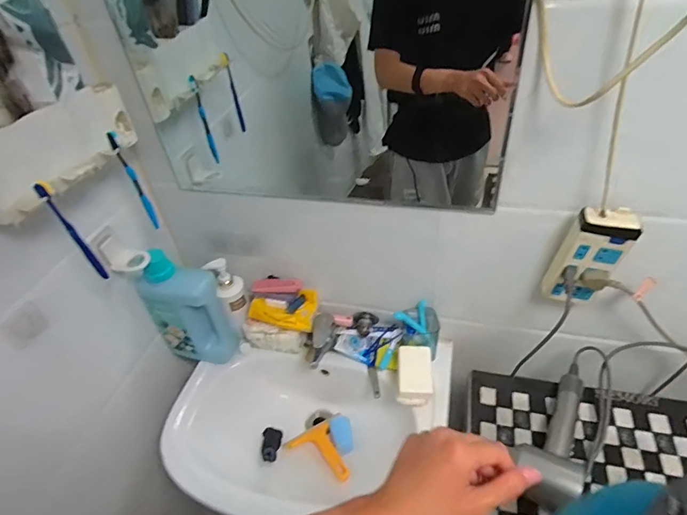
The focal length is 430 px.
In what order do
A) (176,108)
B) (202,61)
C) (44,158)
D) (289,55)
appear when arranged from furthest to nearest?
(289,55) → (202,61) → (176,108) → (44,158)

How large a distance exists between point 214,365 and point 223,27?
0.784m

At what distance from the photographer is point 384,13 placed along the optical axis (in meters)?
1.227

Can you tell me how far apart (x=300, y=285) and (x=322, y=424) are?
0.328 metres

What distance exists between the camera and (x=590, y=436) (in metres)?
0.751

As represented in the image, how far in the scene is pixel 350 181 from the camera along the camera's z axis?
237.2 centimetres

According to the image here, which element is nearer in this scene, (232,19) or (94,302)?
(94,302)

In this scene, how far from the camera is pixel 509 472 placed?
36.1 centimetres

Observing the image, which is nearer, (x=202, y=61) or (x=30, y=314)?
(x=30, y=314)

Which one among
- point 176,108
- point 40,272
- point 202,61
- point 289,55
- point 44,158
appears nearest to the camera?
point 44,158

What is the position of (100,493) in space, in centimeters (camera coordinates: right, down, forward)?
(-50.6, 49.1, 89.3)

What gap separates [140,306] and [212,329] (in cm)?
16.0

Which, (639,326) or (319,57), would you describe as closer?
(639,326)

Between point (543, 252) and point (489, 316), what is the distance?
184 mm

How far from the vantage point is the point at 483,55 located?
127.7 cm

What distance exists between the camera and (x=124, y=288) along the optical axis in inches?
34.55

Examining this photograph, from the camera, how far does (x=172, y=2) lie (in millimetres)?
807

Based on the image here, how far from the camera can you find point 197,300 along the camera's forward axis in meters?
0.888

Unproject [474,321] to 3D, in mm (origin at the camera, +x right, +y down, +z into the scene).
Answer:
(281, 136, 917)

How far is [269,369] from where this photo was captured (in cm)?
100.5

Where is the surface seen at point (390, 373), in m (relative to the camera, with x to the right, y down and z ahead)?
(0.102, 0.255, 0.940)

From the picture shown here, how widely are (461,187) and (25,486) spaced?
145.6cm

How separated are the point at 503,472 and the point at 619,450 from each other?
52.3 centimetres
